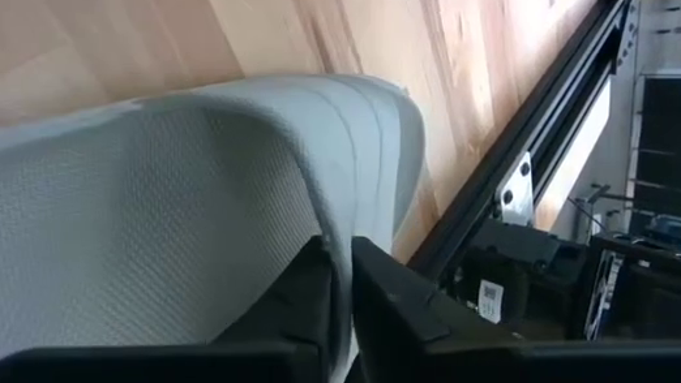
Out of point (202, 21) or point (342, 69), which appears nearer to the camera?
point (202, 21)

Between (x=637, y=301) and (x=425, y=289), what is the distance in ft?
0.526

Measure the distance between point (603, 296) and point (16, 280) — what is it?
0.235 metres

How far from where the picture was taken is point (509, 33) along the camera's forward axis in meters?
0.306

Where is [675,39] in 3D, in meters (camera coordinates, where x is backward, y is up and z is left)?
(-4.370, 1.476, -3.233)

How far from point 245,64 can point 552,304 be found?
0.637 feet

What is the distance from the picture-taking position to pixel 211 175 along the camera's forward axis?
12.3 cm

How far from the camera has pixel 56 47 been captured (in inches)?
3.90

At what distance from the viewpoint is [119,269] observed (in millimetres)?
112

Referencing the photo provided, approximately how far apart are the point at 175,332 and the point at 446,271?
0.551 ft

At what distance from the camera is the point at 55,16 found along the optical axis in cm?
9.8

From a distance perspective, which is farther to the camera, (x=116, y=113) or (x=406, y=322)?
(x=116, y=113)

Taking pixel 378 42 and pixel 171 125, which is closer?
pixel 171 125

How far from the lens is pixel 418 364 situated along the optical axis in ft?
0.209

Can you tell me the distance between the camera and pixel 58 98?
10.0 cm

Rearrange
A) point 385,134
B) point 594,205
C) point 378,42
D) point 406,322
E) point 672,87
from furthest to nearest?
1. point 672,87
2. point 594,205
3. point 378,42
4. point 385,134
5. point 406,322

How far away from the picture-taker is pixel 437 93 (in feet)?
0.808

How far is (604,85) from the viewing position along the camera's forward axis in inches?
18.77

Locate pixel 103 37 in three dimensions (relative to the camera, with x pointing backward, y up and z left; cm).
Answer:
(-10.7, 4.1, 6.2)

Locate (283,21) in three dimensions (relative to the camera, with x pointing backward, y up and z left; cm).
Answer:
(-15.3, 6.2, 2.1)

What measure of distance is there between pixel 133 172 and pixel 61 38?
1.47 inches

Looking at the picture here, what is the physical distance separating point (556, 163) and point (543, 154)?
3.9 cm

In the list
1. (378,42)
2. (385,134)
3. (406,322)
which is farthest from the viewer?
(378,42)
